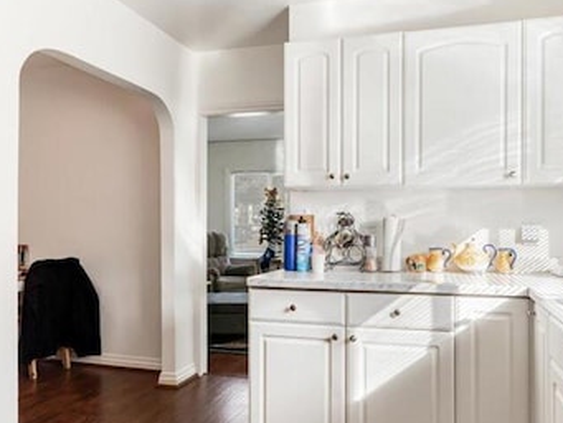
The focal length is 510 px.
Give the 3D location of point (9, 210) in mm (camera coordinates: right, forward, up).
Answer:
(-1241, 2380, 1)

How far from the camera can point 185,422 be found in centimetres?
307

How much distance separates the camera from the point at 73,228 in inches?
175

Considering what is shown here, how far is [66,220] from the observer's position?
447cm

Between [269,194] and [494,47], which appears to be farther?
[269,194]

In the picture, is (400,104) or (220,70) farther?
(220,70)

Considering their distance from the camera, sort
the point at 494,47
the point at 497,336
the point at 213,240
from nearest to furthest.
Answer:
the point at 497,336
the point at 494,47
the point at 213,240

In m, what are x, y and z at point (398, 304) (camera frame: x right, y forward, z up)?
(0.52, 2.25, -0.42)

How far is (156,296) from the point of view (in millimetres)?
4197

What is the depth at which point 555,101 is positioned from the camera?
2.46m

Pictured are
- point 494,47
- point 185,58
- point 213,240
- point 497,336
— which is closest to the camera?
point 497,336

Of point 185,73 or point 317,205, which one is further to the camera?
point 185,73

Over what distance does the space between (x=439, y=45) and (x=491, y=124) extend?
0.49 m

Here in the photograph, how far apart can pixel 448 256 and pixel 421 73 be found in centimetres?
100

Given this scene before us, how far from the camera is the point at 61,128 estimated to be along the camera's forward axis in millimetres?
4497

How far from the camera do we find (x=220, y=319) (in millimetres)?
5175

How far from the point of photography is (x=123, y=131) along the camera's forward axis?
4.32 metres

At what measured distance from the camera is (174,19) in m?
3.46

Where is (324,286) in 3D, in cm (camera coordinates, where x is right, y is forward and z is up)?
(20, 233, -35)

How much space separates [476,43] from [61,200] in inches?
139

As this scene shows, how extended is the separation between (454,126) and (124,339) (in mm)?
3147

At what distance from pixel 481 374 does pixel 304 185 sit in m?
1.33

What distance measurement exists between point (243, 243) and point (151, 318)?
430 cm
